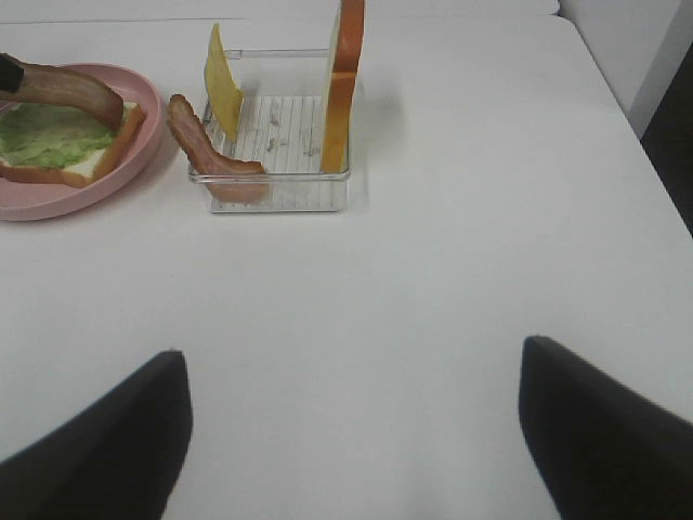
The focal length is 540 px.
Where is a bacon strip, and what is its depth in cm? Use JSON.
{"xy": [51, 86], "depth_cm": 47.1}
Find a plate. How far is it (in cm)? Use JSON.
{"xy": [23, 200], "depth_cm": 48.3}
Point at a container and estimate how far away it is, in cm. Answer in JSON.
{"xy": [279, 81], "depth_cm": 57.8}
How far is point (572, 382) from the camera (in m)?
0.10
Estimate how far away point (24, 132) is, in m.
0.50
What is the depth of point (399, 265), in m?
0.44
